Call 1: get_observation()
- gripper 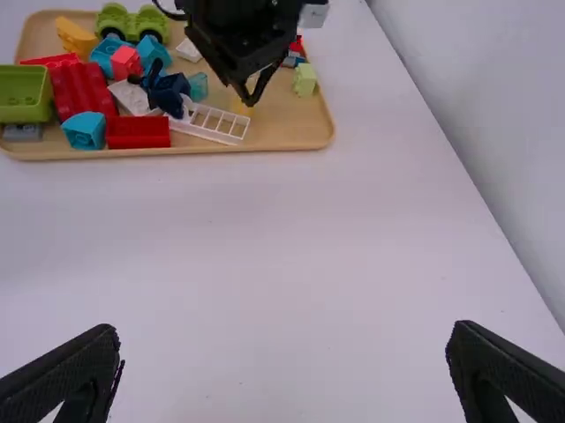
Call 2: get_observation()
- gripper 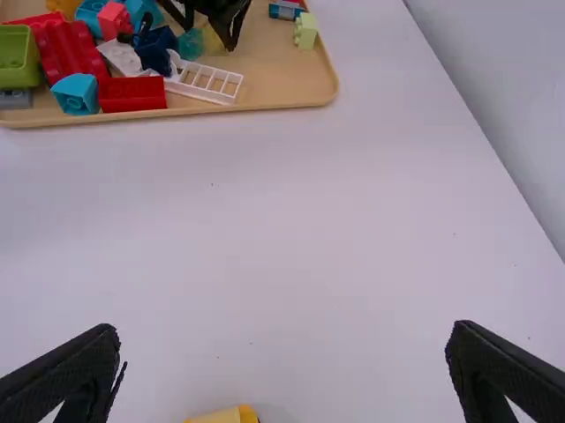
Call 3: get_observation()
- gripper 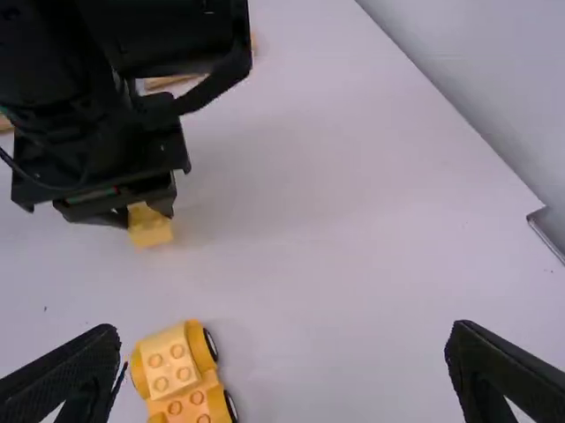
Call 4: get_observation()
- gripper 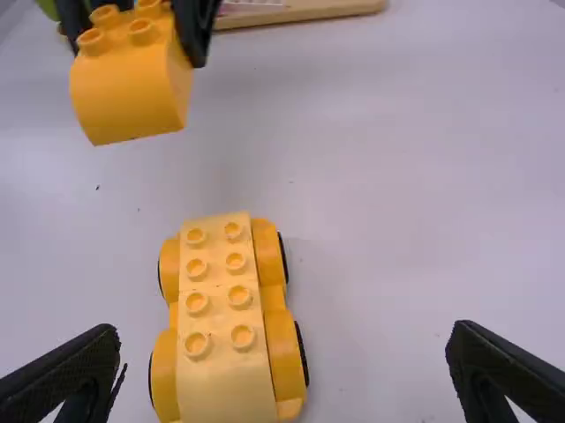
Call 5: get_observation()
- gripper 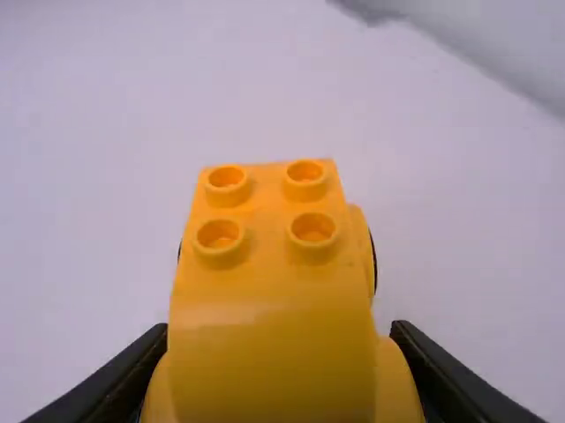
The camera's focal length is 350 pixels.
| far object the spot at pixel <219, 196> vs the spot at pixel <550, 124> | The spot at pixel <550, 124> |
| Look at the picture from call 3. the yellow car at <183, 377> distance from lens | 23.3 centimeters |
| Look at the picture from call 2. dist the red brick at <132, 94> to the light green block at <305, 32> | 22.7 centimeters |
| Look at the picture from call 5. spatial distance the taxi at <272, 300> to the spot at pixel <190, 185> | 18.8 centimeters |
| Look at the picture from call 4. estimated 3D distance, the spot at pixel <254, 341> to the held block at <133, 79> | 9.4 centimeters |
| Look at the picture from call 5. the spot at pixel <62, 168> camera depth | 23.1 centimeters |
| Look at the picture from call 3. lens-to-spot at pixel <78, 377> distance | 7.6 centimeters |
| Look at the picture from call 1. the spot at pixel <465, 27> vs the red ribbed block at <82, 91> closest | The red ribbed block at <82, 91> |
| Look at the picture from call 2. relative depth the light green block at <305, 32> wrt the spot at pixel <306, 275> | 11.9 centimeters |
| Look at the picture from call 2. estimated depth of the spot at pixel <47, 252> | 29.1 centimeters |
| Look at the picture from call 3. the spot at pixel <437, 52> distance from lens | 43.8 centimeters |
